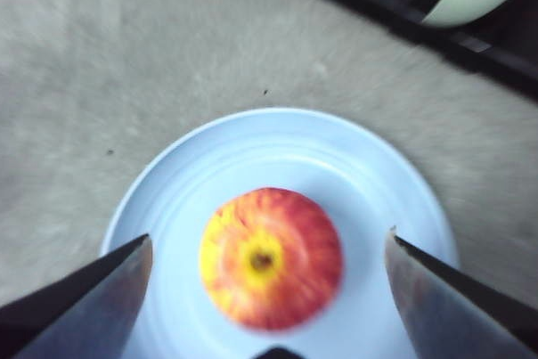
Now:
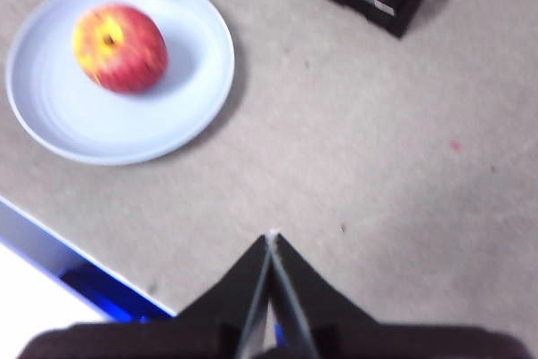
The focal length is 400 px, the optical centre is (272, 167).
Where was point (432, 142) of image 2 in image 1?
out of view
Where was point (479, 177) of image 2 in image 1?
out of view
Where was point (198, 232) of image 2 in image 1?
out of view
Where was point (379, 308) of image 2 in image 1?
out of view
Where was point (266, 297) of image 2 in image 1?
on the gripper
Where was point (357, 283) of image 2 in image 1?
out of view
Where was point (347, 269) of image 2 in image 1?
out of view
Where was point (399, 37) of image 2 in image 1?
out of view
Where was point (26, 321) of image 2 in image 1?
out of view
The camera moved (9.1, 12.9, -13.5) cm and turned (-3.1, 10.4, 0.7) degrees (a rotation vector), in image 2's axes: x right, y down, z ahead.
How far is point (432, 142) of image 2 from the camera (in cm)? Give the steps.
Match in image 1: out of view, so can't triangulate
Depth by eye ~ 37.3 cm
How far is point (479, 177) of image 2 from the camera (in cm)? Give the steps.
Match in image 1: out of view, so can't triangulate
Depth by eye ~ 36.2 cm
